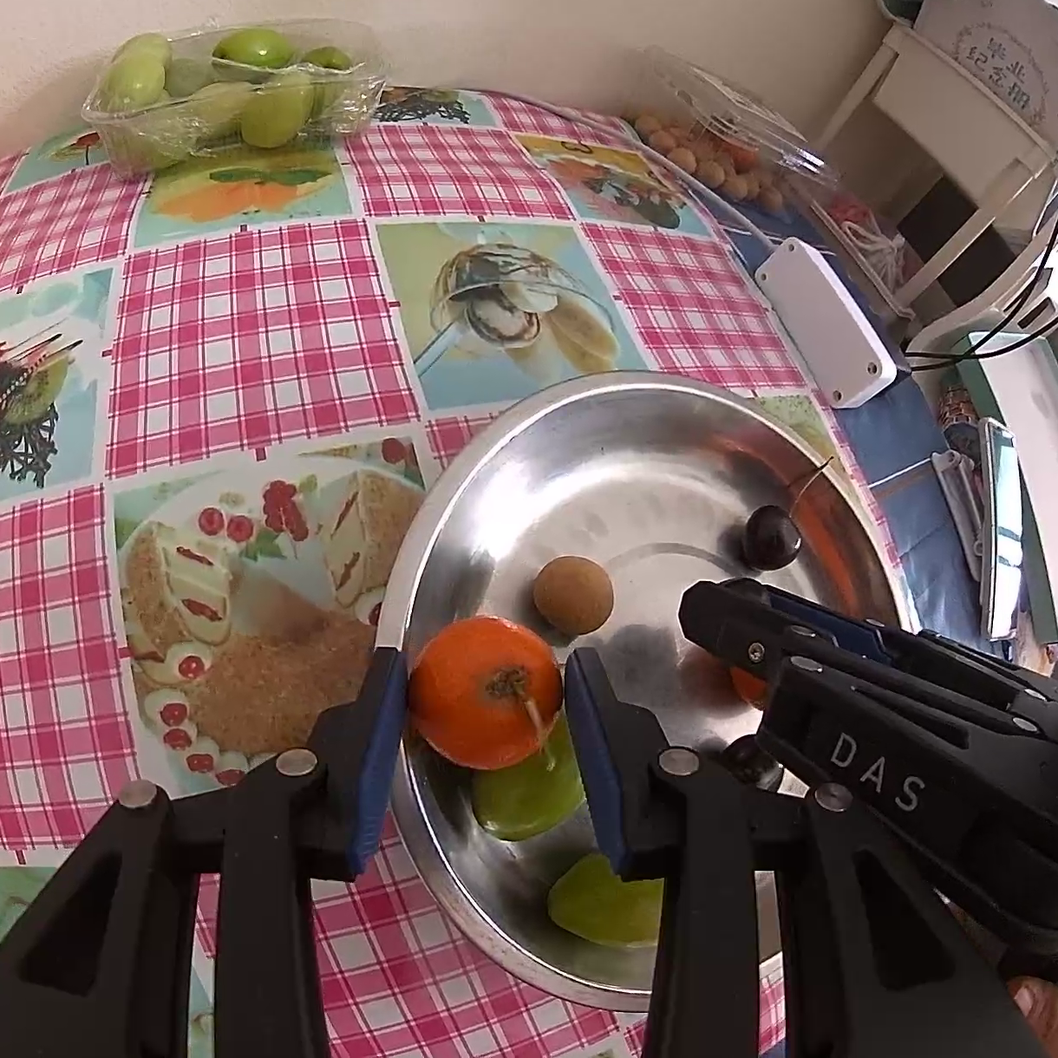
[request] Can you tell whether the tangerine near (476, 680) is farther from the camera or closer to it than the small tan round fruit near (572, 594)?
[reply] closer
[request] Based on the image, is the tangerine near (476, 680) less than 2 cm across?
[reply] nope
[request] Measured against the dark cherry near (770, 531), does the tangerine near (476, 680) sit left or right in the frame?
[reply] left
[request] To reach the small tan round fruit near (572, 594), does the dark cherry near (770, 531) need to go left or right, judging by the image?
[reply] left
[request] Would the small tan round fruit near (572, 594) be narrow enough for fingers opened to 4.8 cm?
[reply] yep
